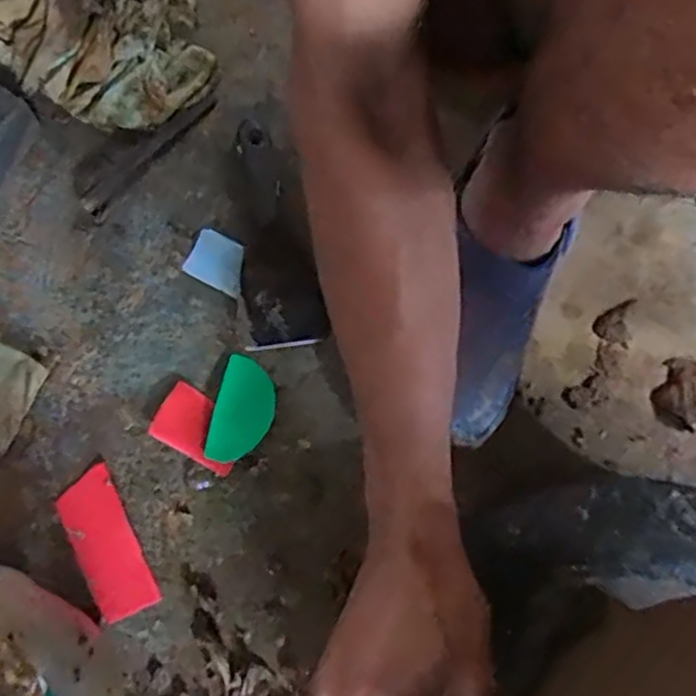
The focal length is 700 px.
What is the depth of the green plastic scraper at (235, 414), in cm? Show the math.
Opposite edges: (251, 357), (223, 462)
Physical span: about 8.6 cm
Span in pixels = sqrt((251 - 223)^2 + (462 - 357)^2) = 109 px
Depth = focal length * physical span / span in pixels = 700 * 8.6 / 109 = 55.2 cm
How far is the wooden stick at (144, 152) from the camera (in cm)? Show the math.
Opposite edges: (86, 213), (212, 94)
Physical span: about 14.7 cm
Span in pixels = sqrt((212 - 86)^2 + (213 - 94)^2) = 173 px
Depth = focal length * physical span / span in pixels = 700 * 14.7 / 173 = 59.5 cm
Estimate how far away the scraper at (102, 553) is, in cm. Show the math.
Opposite edges: (78, 480), (135, 614)
Physical span: about 11.3 cm
Span in pixels = sqrt((135 - 78)^2 + (614 - 480)^2) = 146 px
Depth = focal length * physical span / span in pixels = 700 * 11.3 / 146 = 54.2 cm
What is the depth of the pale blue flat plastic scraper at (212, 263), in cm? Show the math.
Opposite edges: (181, 265), (240, 295)
Physical span: about 5.4 cm
Span in pixels = sqrt((240 - 181)^2 + (295 - 265)^2) = 66 px
Depth = focal length * physical span / span in pixels = 700 * 5.4 / 66 = 57.3 cm
